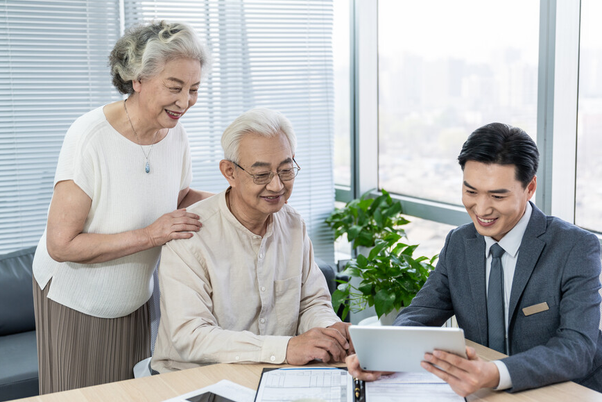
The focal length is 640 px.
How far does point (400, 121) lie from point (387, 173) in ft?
1.21

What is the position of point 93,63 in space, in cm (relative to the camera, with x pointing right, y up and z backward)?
(-111, 73, -343)

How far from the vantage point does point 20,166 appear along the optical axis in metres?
3.35

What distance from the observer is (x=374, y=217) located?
3754 mm

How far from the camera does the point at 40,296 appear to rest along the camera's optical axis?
7.54 ft

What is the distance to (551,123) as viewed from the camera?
2.72 m

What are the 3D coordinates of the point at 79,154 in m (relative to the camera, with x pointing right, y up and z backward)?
(-0.73, 0.15, -2.10)

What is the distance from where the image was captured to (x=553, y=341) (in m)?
1.63

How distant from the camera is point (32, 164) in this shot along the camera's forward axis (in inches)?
133

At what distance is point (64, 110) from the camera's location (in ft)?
11.1

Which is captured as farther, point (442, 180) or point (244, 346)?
point (442, 180)

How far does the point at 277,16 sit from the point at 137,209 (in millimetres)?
2055

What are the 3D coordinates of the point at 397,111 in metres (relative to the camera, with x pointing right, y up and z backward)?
(0.58, 0.54, -3.82)

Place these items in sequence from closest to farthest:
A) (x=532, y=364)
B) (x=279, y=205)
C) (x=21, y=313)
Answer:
1. (x=532, y=364)
2. (x=279, y=205)
3. (x=21, y=313)

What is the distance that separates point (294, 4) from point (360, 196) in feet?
4.16

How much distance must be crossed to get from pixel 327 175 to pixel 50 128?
168cm

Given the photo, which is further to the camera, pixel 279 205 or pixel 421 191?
pixel 421 191

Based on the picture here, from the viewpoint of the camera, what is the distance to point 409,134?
12.1 ft

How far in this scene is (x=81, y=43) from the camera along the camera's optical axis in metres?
3.39

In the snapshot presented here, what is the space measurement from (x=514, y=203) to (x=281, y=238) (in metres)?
0.77

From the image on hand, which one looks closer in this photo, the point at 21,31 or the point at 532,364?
the point at 532,364

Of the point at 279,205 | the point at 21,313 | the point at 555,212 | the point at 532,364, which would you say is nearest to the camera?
the point at 532,364

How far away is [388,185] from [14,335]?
89.6 inches
